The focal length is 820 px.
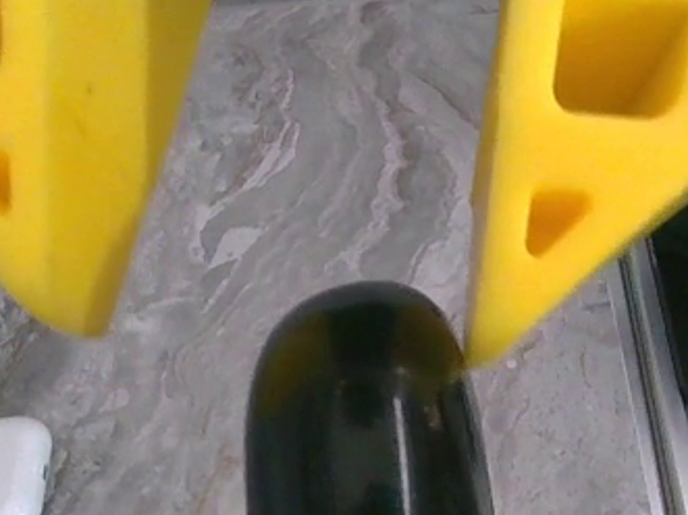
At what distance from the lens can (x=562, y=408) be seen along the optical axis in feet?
1.23

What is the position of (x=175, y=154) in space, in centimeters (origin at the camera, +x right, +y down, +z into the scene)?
(-10.5, -6.4, 52.2)

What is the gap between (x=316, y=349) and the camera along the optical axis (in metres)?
0.07

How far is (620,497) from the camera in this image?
1.126 feet

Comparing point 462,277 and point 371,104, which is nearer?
point 462,277

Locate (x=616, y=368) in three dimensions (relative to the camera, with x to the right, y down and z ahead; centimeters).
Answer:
(13.1, 5.3, 38.4)

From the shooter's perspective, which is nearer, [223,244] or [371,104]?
[223,244]

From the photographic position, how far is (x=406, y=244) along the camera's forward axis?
0.45m

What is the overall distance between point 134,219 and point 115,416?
0.33 meters

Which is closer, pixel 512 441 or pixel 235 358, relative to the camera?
pixel 512 441

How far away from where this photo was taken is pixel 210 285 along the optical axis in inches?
17.71

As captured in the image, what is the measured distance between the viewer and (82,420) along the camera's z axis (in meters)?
0.40

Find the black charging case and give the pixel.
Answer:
(371, 480)

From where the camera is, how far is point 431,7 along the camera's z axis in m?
0.59

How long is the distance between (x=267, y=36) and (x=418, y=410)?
1.827 feet

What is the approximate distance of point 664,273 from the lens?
40.8 cm

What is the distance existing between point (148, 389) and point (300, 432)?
1.198 ft
